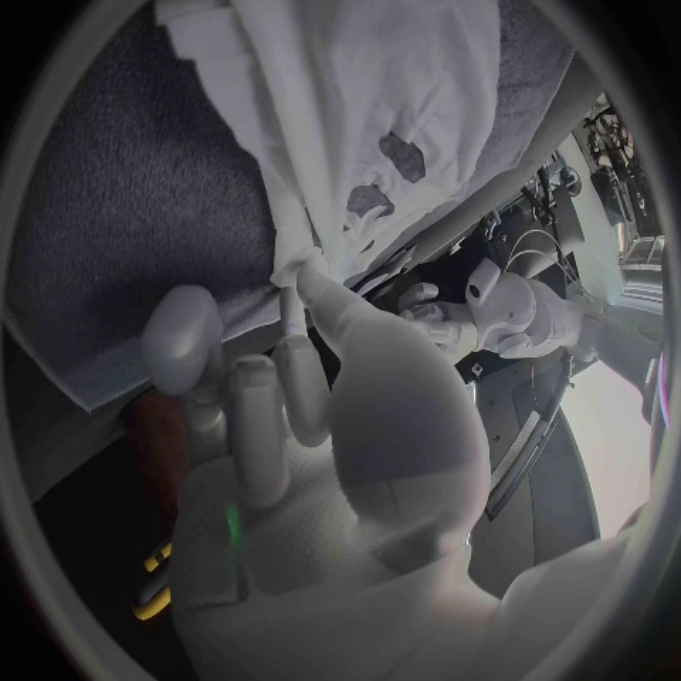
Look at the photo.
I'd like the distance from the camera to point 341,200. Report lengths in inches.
Around 3 in
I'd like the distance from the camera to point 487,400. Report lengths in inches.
Around 69 in
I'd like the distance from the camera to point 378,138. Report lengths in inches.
Around 2 in
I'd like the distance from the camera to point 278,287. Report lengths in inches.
Around 5 in
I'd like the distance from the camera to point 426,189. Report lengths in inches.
Around 4 in
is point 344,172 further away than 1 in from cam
Yes
